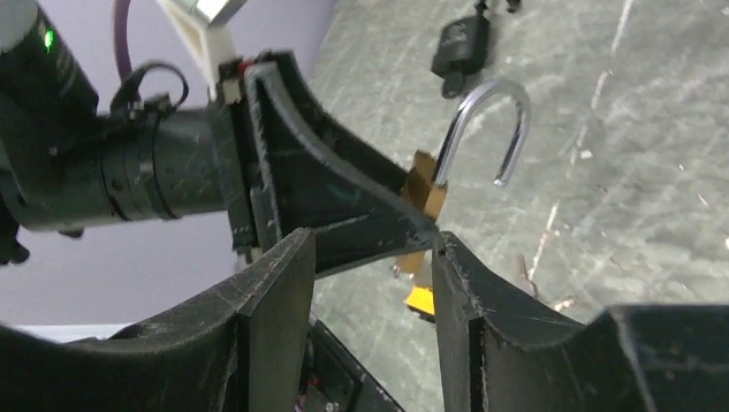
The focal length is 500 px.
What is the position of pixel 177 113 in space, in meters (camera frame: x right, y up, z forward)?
(-0.094, 0.047, 0.254)

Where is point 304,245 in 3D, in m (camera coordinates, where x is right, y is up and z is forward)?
(-0.015, -0.010, 0.130)

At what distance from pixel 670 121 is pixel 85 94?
328 millimetres

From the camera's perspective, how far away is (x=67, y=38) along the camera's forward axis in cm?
62.6

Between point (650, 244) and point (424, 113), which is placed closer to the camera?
point (650, 244)

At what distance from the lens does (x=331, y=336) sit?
56.5 cm

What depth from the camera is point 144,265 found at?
0.76 metres

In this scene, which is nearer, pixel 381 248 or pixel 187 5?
pixel 187 5

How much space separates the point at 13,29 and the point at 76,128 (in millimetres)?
49

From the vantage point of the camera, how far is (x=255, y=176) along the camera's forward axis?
0.24 m

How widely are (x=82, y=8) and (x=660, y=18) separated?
0.64 meters

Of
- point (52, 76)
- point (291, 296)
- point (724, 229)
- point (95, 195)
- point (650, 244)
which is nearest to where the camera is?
point (291, 296)

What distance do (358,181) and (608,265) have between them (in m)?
0.19

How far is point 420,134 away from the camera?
51.3 centimetres

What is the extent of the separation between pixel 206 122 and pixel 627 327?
0.24m

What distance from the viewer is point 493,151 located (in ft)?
1.39

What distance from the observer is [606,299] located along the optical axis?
31.6 centimetres

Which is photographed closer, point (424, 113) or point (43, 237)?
point (424, 113)

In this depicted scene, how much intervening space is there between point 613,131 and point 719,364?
1.134 feet

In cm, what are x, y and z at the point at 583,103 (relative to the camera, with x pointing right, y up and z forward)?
(16.3, 7.7, 35.9)

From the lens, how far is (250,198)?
8.74 inches

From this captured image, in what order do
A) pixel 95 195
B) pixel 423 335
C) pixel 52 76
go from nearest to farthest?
1. pixel 52 76
2. pixel 95 195
3. pixel 423 335

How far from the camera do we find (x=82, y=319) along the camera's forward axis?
28.87 inches
